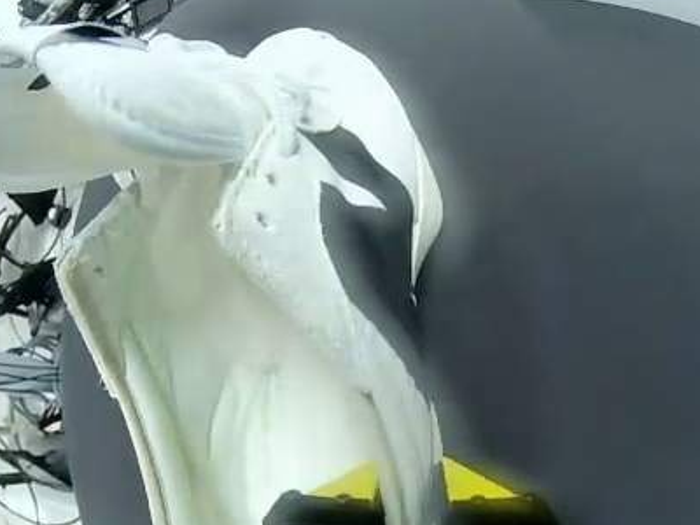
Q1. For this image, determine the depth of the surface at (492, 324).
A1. Roughly 6.0in.

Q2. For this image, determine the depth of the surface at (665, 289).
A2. Roughly 5.4in.

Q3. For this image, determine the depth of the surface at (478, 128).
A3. Roughly 7.5in.

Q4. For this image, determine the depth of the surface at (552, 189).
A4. Roughly 6.7in.

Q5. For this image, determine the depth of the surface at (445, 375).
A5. Roughly 5.9in.

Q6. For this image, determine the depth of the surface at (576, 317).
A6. Roughly 5.7in.

